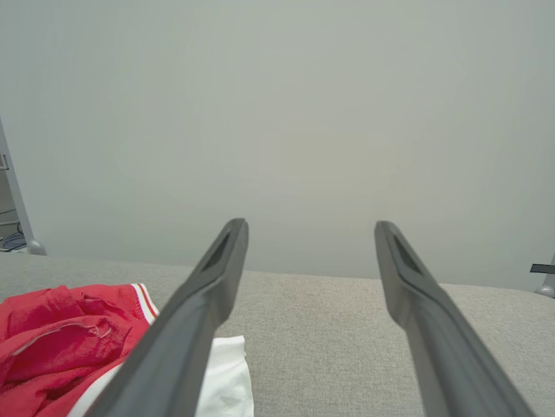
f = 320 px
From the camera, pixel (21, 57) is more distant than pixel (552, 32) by 18.4 cm.
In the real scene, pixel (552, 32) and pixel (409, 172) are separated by 31.3 cm, point to point.
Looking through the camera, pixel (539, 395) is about 26.6 cm away.
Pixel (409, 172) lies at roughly 58.7 cm from the camera.
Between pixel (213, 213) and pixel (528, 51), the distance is 64.7 cm.
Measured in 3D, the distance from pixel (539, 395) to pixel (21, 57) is 95.5 cm.
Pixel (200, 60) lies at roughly 57.9 cm from the camera.
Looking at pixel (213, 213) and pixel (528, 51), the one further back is pixel (213, 213).
